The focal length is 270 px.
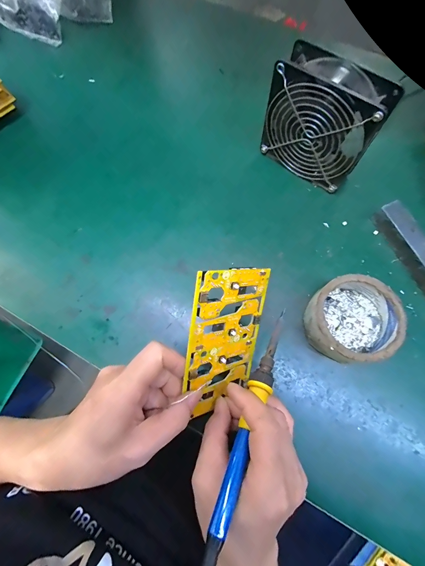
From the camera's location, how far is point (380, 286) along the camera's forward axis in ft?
0.884

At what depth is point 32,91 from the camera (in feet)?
1.386

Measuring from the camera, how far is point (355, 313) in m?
0.293

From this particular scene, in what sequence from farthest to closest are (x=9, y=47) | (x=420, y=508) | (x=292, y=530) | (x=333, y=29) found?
(x=333, y=29), (x=292, y=530), (x=9, y=47), (x=420, y=508)

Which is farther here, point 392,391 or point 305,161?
point 305,161

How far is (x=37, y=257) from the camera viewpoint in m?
0.344

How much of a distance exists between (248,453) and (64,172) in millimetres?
397

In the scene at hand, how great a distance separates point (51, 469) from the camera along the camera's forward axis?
0.200 meters

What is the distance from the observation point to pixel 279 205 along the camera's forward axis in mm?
345

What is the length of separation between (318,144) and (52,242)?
13.63 inches

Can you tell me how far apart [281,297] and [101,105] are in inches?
16.11

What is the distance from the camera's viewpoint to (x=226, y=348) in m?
0.243

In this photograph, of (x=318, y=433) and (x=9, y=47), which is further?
(x=9, y=47)

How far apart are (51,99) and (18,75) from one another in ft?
0.242

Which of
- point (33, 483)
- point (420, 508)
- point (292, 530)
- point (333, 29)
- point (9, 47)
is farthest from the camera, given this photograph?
point (333, 29)

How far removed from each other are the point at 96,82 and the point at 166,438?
1.693 feet

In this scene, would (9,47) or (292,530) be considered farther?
(292,530)

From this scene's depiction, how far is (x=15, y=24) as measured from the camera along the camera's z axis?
454 millimetres

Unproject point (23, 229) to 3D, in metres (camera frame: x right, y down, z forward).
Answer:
(-0.252, -0.072, 0.355)

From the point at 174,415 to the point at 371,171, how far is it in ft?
1.247

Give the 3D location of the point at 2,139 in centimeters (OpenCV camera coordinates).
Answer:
(-31.3, -21.4, 39.8)

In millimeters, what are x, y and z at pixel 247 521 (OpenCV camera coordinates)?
(24, 162, 181)

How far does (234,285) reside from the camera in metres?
0.220
